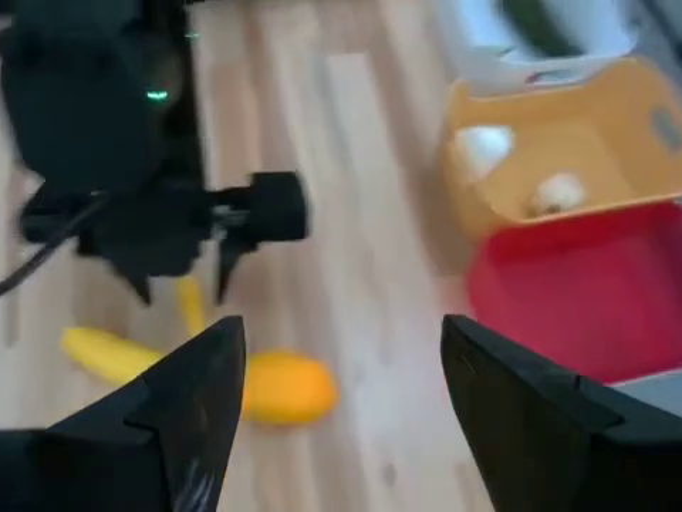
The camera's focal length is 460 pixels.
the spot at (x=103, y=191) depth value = 19cm.
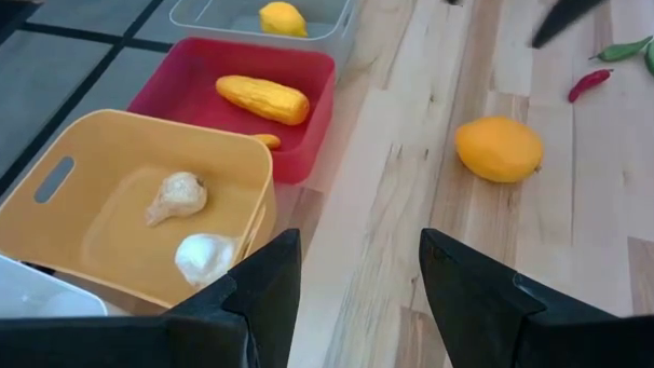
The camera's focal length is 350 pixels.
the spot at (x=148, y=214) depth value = 34cm.
